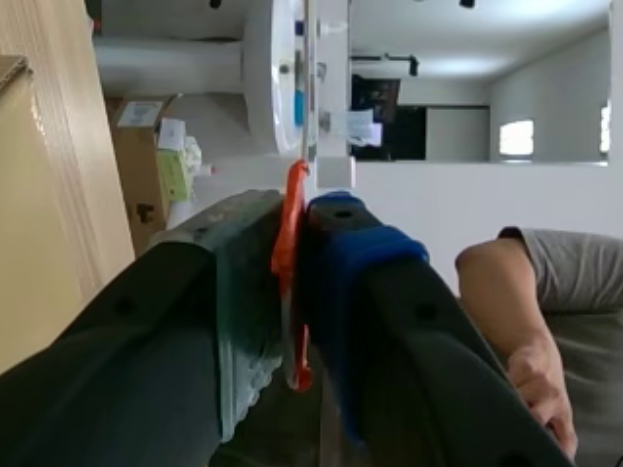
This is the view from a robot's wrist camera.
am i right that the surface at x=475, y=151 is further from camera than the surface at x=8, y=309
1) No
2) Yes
2) Yes

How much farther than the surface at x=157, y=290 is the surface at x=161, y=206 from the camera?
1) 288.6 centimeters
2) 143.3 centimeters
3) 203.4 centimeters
3) 203.4 centimeters

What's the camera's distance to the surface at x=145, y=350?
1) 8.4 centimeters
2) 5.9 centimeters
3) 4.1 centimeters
1) 8.4 centimeters

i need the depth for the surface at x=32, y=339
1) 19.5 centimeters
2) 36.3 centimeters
1) 19.5 centimeters

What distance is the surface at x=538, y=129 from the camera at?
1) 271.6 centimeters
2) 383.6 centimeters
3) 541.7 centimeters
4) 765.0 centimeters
1) 271.6 centimeters

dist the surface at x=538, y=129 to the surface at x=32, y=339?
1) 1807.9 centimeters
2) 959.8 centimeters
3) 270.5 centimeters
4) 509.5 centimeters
3) 270.5 centimeters

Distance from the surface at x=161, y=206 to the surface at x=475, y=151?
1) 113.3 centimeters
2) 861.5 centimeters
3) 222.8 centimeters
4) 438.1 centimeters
1) 113.3 centimeters

